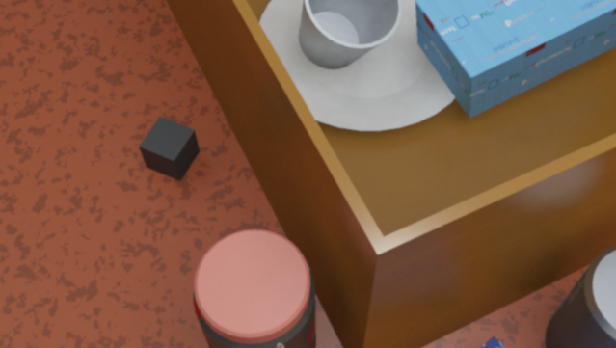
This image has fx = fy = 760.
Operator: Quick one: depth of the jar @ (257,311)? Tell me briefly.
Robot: Roughly 459 millimetres.
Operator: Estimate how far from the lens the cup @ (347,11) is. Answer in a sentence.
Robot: It's 709 millimetres away.
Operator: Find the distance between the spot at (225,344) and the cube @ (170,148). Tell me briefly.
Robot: About 216 millimetres.
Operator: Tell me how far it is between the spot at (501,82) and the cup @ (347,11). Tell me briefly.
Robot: About 164 millimetres.
